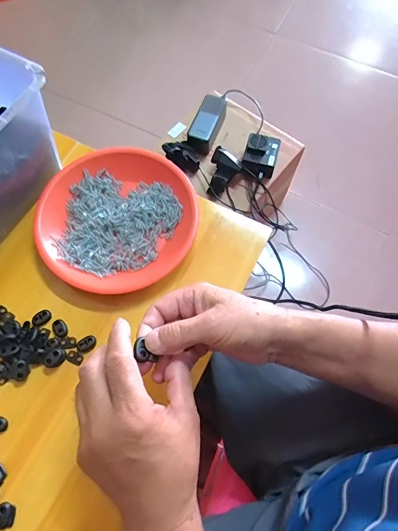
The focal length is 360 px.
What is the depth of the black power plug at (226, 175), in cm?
78.4
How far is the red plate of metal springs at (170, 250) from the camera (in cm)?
44.8
